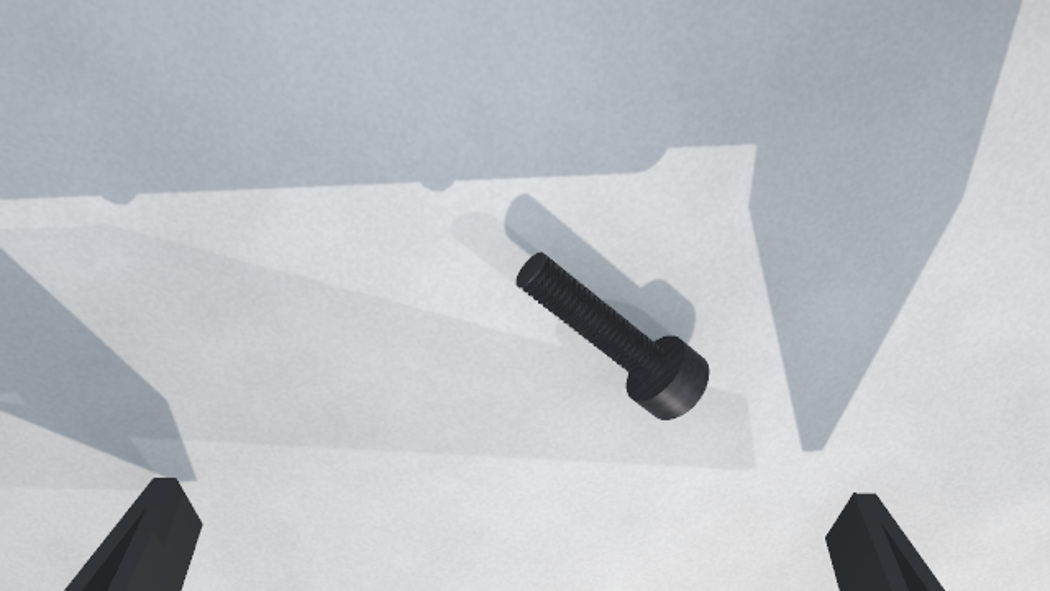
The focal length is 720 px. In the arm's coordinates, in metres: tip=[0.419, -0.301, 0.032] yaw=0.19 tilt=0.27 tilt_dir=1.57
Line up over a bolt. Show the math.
Bolt: at (652, 366)
Going straight down, the gripper lands at: (513, 465)
Error right in the picture ≈ 0.019 m
Error up in the picture ≈ 0.026 m
Picture right, in the arm's axes = (cos(yaw), sin(yaw)) = (cos(0.19), sin(0.19)) = (0.982, 0.189)
Picture up, in the arm's axes = (-sin(yaw), cos(yaw)) = (-0.189, 0.982)
Move = error right × picture right + error up × picture up = 0.019 × (0.982, 0.189) + 0.026 × (-0.189, 0.982) = (0.014, 0.029) m
Target = tip + move = (0.419, -0.301) + (0.014, 0.029) = (0.433, -0.272) m
Length of the move = √(0.014² + 0.029²) = 0.032 m
Already lined up (within 0.02 m)? 0.032 ≥ 0.02, so no
